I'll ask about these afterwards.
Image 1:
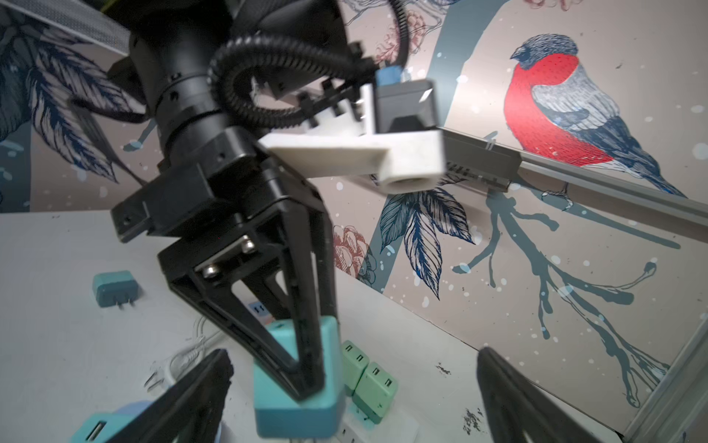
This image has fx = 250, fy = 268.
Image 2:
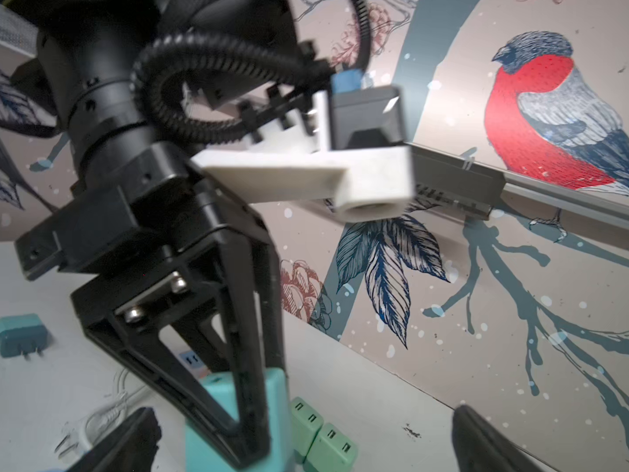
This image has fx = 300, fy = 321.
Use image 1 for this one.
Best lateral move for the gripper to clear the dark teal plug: right.
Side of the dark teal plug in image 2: left.
